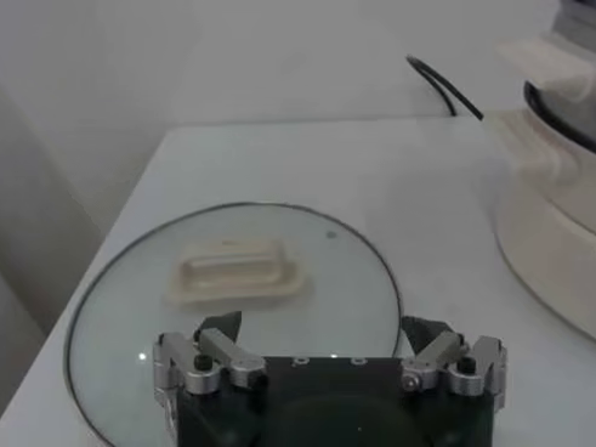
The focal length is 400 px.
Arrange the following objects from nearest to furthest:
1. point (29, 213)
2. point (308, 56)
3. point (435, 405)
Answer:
point (435, 405) → point (308, 56) → point (29, 213)

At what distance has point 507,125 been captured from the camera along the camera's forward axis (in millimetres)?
315

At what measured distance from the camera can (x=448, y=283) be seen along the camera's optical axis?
360mm

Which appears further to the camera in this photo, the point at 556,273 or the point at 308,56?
the point at 308,56

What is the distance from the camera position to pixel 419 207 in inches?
17.75

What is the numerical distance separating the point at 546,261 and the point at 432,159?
245mm

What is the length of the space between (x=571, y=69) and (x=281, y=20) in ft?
1.30

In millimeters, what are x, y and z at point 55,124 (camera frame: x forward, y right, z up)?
(607, -368, 150)

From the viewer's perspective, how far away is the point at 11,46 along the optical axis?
1.783 ft

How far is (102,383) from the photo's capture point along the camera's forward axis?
0.953 ft

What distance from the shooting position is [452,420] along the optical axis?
12.6cm

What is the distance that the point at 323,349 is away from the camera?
306 mm

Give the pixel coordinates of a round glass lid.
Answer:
[238,279]

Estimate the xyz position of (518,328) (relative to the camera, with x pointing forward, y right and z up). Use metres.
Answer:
(0.320, 0.179, -0.085)

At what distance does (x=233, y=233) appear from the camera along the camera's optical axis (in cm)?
41.4

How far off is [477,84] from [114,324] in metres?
0.58

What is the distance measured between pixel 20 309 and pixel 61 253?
125mm

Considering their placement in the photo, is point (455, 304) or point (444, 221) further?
point (444, 221)
